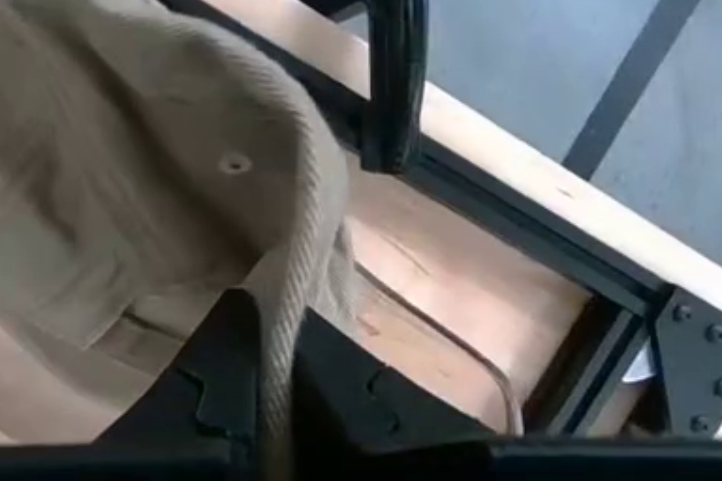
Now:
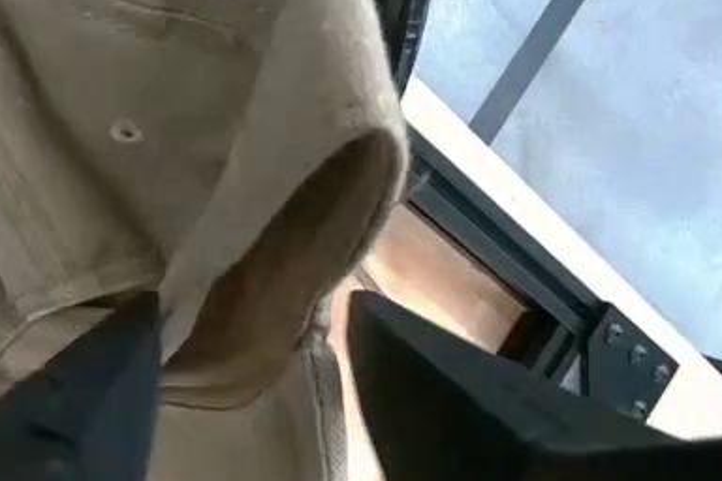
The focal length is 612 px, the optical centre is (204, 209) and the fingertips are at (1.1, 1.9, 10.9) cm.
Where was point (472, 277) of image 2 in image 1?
[529, 270]
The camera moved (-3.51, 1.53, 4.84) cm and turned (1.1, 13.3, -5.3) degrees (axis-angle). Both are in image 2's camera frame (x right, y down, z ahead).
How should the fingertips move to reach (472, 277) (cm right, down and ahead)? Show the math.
In image 1: (529, 270)
Lens distortion: small
Without the rotation = (529, 270) rotated by (-1.1, -13.3, 5.3) degrees = (358, 297)
Shift in x = 358 - 472 = -114 px
Pixels from centre = 358 - 204 = 154 px
Depth = (focal length * move right - pixels from centre * move ahead) / shift = (612 * (-3.51) - 154 * 4.84) / (-114) = (-2148.12 - 745.36) / (-114) = -2893.48 / (-114) = 25.4 cm
Right of the camera = (x - centre x) * depth / focal length = (472 - 204) * 25.4 / 612 = 11.1 cm
Down from the camera = (y - centre y) * depth / focal length = (277 - 209) * 25.4 / 612 = 2.8 cm
Offset = (right, down, depth) - fingertips = (11.1, 2.8, 25.4) - (1.1, 1.9, 10.9) = (10.0, 0.9, 14.5) cm
Would the fingertips close on that exact spot? no
